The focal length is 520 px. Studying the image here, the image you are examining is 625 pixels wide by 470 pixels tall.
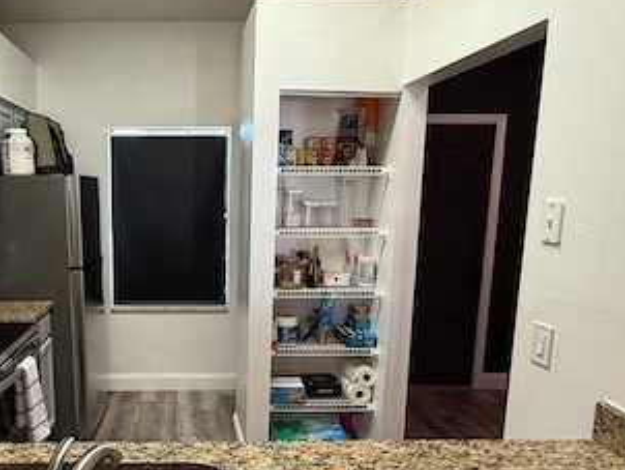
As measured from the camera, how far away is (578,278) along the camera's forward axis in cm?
164

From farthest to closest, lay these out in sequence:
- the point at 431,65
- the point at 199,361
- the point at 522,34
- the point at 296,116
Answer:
1. the point at 199,361
2. the point at 296,116
3. the point at 431,65
4. the point at 522,34

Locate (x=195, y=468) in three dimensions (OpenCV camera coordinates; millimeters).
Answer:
(-282, 559, 1164)

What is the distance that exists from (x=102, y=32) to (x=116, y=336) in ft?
7.62

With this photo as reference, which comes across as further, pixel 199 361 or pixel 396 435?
pixel 199 361

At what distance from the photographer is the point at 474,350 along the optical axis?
4.68m

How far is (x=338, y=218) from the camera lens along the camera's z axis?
3.06m

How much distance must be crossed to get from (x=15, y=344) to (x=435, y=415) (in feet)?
10.1

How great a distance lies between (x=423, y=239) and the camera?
4.52m

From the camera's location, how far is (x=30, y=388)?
2.08m

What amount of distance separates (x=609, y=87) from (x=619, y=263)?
44cm

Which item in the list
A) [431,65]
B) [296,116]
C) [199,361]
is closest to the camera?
[431,65]

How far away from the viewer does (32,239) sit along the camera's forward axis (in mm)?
2712

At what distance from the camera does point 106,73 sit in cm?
368

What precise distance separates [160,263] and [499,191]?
108 inches

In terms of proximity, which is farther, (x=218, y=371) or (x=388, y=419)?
(x=218, y=371)

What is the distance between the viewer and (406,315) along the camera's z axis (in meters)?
2.90

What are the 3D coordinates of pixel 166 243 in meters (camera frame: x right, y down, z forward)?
(-1.18, 0.07, 3.93)

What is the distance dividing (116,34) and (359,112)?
1968 mm

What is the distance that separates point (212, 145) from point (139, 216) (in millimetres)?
780

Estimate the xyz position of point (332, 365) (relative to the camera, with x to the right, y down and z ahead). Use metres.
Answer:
(0.08, 0.78, 3.15)

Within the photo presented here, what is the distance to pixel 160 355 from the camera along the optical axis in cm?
394

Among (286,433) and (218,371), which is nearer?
(286,433)
